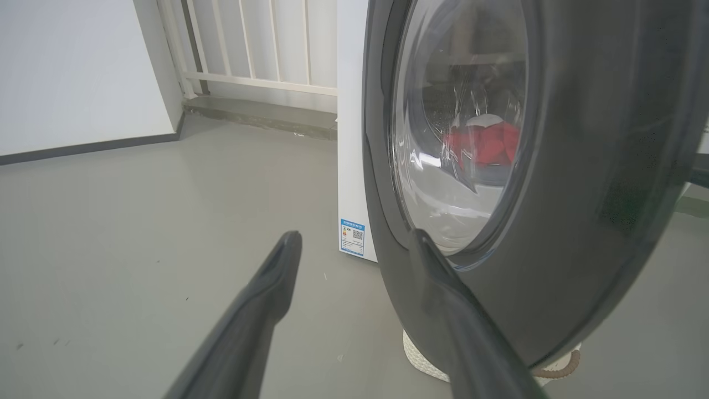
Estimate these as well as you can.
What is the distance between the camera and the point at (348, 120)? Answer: 531 millimeters.
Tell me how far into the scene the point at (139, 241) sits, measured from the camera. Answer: 802 millimeters.
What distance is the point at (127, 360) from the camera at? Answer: 525 millimeters.
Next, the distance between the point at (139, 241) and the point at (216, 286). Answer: 342 millimeters.
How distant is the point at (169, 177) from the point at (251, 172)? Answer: 341 millimeters.
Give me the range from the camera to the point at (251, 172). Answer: 1116 millimeters.
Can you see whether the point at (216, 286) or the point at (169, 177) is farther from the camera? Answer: The point at (169, 177).
